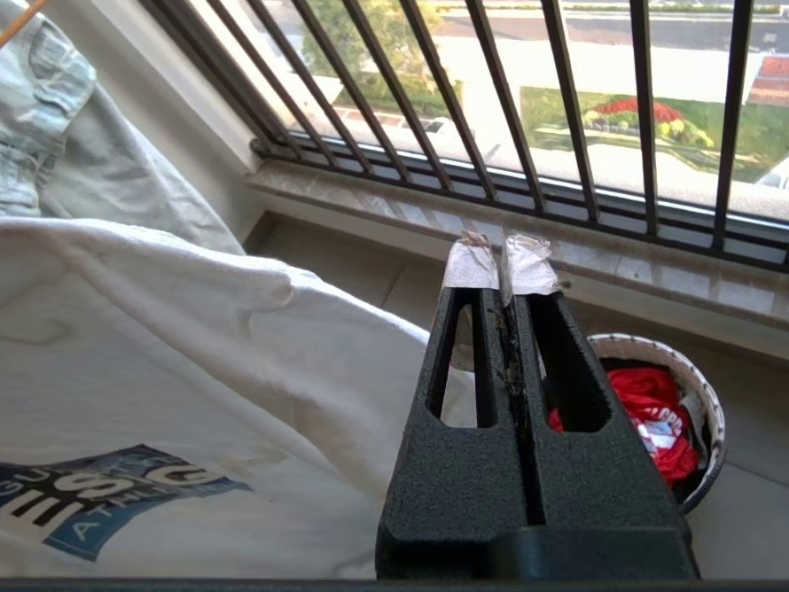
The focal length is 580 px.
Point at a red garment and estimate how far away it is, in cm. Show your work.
Position in the image: (644, 385)
Edge pixels: (633, 368), (692, 471)
Size in the image = √((692 − 633)² + (471 − 368)²) = 119 px
Physical size ≈ 20.1 cm
Distance from the camera = focal length × physical size / size in the image = 580 × 20.1 / 119 = 98.0 cm
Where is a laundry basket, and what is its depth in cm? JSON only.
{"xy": [616, 346], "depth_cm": 110.1}
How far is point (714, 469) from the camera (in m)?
0.87
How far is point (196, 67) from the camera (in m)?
1.51
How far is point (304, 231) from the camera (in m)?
1.93
